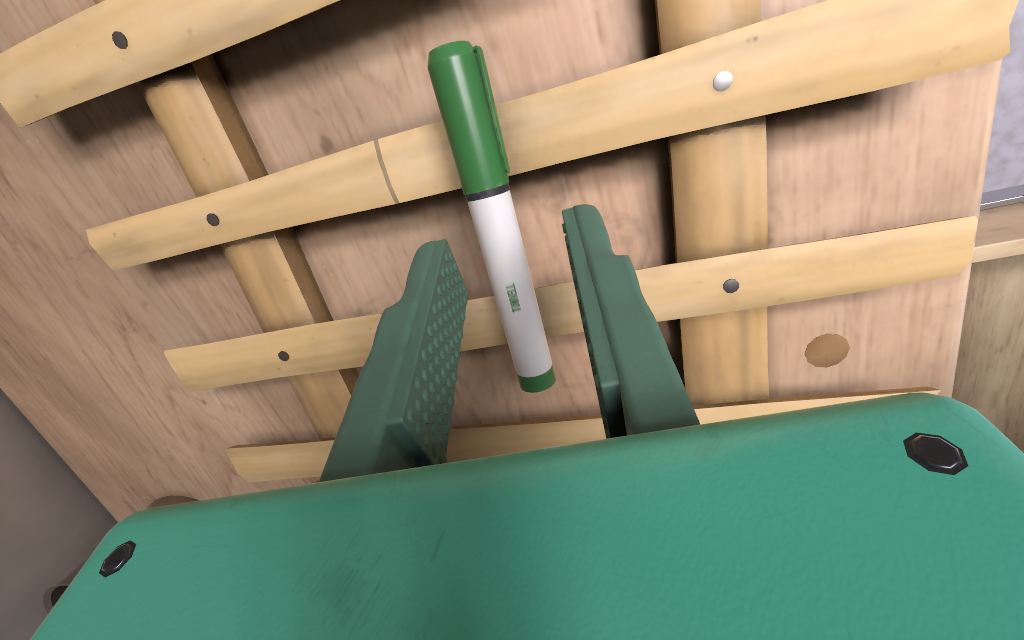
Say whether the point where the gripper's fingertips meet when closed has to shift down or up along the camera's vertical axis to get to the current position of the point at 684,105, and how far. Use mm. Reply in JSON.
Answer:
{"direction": "up", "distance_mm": 45}

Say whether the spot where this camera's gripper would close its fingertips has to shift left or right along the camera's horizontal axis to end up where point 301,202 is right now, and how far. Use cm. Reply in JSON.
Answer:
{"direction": "left", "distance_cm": 9.3}

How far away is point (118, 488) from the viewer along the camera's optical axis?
13.82 inches

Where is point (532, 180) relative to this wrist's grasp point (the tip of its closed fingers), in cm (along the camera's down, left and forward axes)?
(-3.5, -1.0, 4.6)

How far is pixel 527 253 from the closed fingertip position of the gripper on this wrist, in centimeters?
6.1

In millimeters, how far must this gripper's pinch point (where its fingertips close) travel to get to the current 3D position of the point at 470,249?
68

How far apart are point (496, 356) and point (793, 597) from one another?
0.201 m

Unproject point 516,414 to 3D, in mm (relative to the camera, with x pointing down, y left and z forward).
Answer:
(57, -3, 247)

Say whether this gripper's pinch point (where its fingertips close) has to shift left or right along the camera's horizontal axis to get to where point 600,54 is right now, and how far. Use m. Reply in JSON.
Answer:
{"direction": "right", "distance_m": 0.036}

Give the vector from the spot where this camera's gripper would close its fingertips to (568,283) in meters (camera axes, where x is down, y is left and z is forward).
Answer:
(0.014, -0.025, 0.035)

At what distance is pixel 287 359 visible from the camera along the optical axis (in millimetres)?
220

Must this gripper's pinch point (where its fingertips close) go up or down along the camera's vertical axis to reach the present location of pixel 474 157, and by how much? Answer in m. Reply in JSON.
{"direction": "up", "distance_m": 0.027}

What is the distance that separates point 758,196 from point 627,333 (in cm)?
12.2

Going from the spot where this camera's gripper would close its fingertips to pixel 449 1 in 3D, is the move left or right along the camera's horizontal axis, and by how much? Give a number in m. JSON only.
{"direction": "left", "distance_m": 0.025}

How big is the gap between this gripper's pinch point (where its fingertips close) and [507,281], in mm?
24

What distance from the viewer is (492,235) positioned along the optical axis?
155mm

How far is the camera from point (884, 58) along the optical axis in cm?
12.8

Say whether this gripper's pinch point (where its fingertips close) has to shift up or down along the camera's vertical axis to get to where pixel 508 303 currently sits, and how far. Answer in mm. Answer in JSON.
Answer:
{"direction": "down", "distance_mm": 23}

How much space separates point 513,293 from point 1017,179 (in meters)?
1.233

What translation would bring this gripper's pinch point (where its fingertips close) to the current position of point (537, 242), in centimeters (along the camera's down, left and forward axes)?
(-0.8, -1.3, 5.7)
